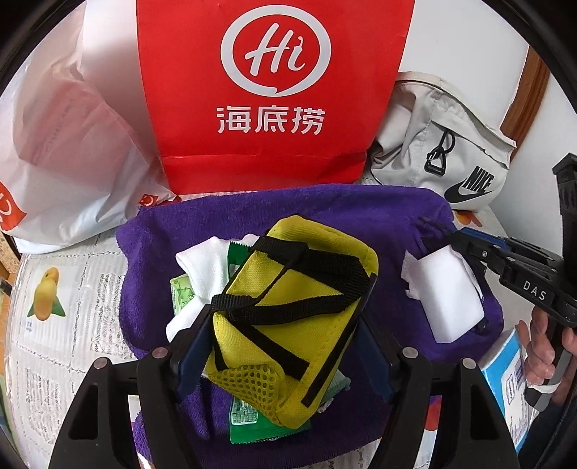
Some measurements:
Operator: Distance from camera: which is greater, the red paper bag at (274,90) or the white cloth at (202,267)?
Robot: From the camera's viewpoint, the farther of the red paper bag at (274,90) and the white cloth at (202,267) is the red paper bag.
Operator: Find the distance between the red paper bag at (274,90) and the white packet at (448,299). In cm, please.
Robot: Measured in 3D, the distance from the red paper bag at (274,90) to the white packet at (448,299) is 22.5 cm.
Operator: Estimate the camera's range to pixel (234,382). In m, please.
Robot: From the viewpoint of this photo, pixel (234,382) is 0.081 m away.
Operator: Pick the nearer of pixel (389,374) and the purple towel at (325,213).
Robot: Of pixel (389,374) and the purple towel at (325,213), the shallower in depth is pixel (389,374).
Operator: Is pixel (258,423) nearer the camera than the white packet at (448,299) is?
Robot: yes
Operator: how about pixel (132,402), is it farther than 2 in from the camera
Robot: yes
